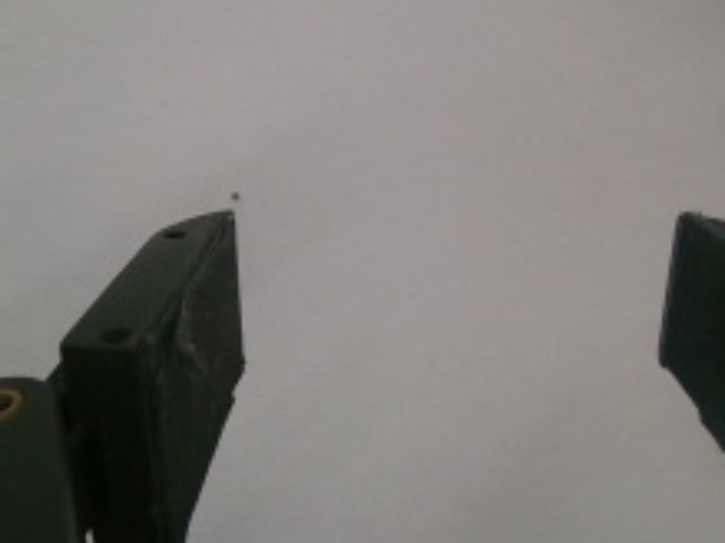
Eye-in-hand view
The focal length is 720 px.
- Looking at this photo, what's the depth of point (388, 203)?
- The camera sees point (388, 203) at a depth of 21.5 cm.
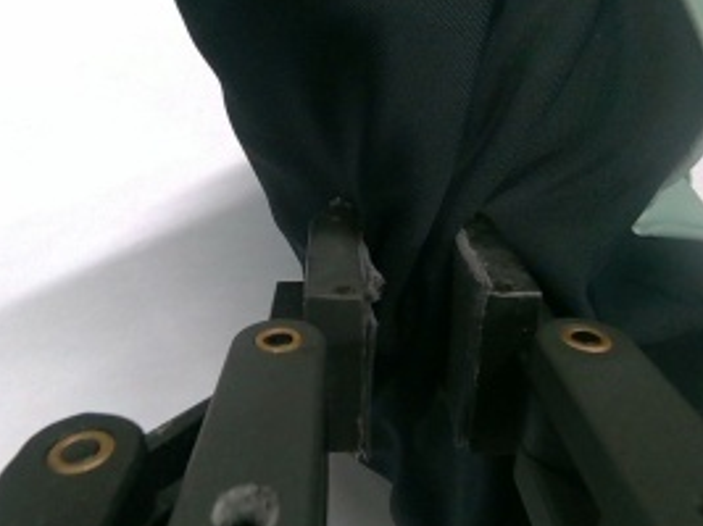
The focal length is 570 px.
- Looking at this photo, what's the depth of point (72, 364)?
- The camera sees point (72, 364) at a depth of 15.2 cm.
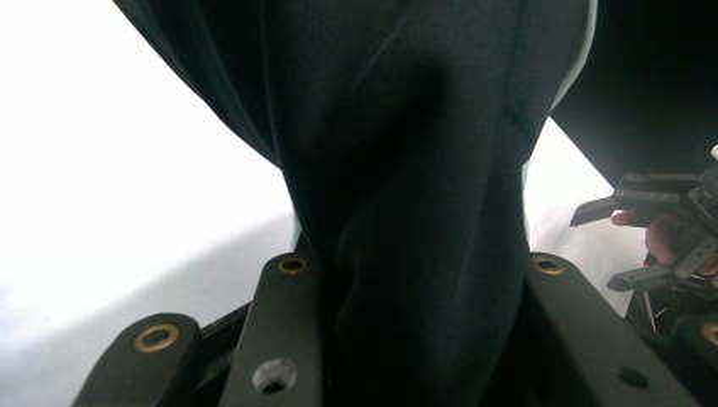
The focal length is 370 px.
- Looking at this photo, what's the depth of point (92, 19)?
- The camera sees point (92, 19) at a depth of 26.5 cm.
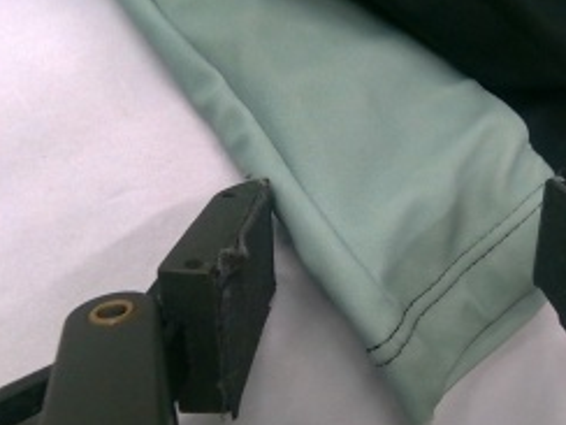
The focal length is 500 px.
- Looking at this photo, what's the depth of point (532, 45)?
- The camera sees point (532, 45) at a depth of 9.7 cm.
